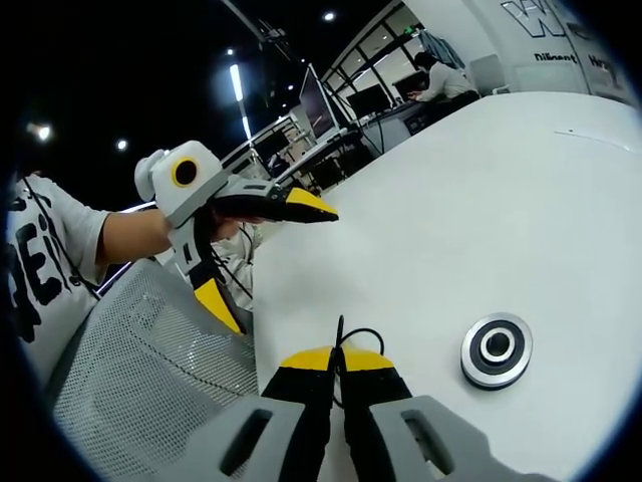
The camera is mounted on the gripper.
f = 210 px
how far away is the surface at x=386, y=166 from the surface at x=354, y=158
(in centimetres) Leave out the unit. 211.8
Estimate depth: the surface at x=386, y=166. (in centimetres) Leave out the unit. 46.3
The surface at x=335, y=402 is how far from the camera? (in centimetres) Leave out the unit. 11.8
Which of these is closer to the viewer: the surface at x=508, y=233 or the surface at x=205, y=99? surface at x=508, y=233
